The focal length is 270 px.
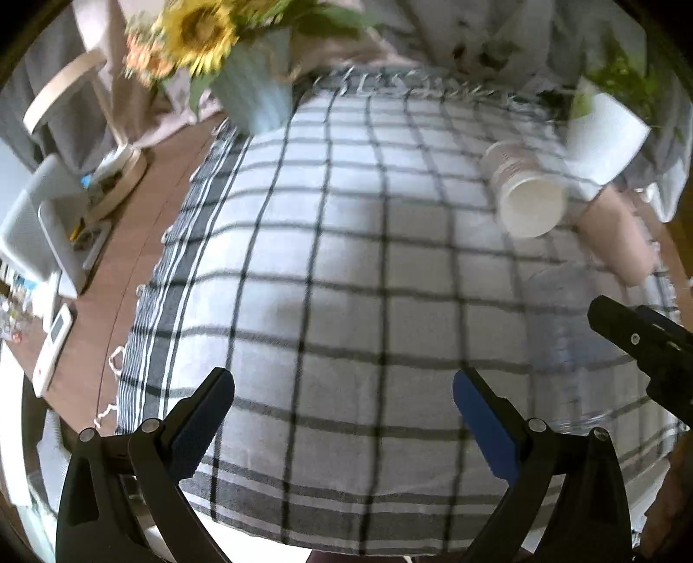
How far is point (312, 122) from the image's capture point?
1.083 feet

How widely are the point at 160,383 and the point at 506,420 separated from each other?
0.247m

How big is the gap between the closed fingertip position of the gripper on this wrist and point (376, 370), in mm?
56

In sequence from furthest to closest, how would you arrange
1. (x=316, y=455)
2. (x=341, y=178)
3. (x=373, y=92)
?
(x=373, y=92), (x=341, y=178), (x=316, y=455)

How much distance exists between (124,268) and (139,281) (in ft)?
0.164

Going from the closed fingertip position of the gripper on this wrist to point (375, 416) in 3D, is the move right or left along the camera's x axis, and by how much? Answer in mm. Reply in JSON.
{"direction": "right", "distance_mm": 22}

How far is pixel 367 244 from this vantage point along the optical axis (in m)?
0.223

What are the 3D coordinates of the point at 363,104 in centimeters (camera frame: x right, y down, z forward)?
(3.3, -30.3, 34.6)

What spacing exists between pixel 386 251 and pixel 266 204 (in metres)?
0.133

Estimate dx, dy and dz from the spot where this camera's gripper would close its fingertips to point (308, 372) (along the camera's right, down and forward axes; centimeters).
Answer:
(-2.4, 2.1, 5.1)

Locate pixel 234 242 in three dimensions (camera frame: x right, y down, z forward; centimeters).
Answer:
(-10.4, -4.9, 23.7)

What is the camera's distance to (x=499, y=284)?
195 mm

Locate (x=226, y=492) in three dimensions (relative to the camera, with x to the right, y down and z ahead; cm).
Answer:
(-8.7, 14.8, 14.3)

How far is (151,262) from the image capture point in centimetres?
25.1

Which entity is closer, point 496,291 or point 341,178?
point 496,291

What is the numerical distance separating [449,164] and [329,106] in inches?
8.92

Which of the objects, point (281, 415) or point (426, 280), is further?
point (426, 280)

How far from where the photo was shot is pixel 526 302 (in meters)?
0.185

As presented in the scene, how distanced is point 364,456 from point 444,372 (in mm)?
80

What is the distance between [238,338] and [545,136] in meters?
0.539

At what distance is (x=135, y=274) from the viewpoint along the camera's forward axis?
0.813ft

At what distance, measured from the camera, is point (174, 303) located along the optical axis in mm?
217

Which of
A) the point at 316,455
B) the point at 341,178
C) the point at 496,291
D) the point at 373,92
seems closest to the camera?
the point at 316,455

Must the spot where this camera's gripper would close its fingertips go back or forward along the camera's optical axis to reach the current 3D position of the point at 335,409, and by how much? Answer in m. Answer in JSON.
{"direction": "forward", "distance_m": 0.038}

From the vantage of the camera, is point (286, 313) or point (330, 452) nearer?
point (330, 452)

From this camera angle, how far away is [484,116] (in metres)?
0.319

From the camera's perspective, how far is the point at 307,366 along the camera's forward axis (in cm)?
18.3
